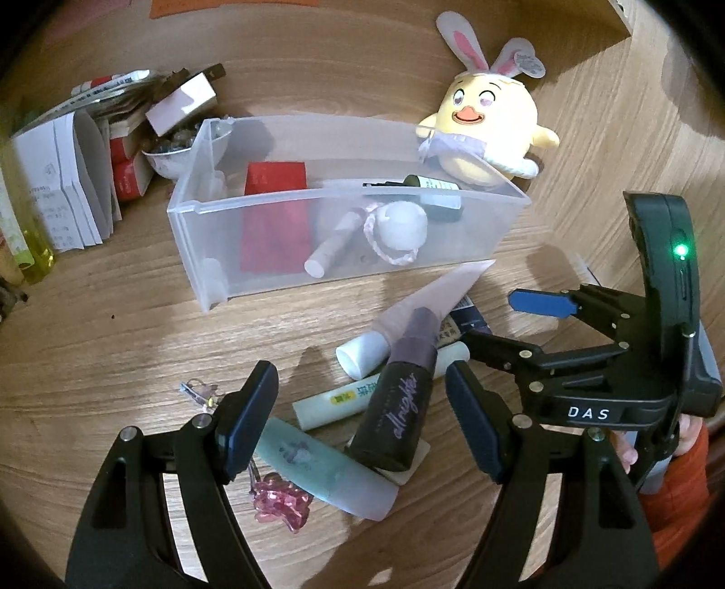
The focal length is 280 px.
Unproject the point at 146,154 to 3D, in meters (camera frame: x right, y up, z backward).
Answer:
(-0.219, 0.141, -0.193)

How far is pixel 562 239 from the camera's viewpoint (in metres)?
0.334

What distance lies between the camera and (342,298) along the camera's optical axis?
0.626 ft

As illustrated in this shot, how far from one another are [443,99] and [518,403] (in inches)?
17.58

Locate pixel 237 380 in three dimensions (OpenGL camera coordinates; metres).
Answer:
(-0.069, -0.049, -0.138)

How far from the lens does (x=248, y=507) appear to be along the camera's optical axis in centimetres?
9.5

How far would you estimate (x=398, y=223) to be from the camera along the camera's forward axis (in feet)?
0.565

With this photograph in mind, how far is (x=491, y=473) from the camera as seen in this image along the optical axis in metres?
0.061

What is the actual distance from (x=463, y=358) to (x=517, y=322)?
0.277ft

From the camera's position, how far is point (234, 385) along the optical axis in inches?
5.34

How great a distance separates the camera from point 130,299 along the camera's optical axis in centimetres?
15.1

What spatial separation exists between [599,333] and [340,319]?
0.277 meters

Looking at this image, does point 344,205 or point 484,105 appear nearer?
point 344,205

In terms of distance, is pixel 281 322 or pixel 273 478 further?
pixel 281 322

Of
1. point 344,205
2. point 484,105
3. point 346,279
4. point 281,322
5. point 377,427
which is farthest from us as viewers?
point 484,105

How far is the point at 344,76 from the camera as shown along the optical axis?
0.294 metres

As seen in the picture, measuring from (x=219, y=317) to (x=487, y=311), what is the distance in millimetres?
198

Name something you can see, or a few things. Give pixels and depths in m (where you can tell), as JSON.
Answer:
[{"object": "white-yellow stick", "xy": [335, 401], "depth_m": 0.128}, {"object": "bowl", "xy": [167, 161], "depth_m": 0.203}, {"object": "clear plastic bin", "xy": [254, 213]}, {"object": "mint tube", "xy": [326, 471], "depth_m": 0.104}, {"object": "red box", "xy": [277, 226], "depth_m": 0.139}, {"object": "yellow chick plush", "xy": [490, 131], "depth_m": 0.281}]
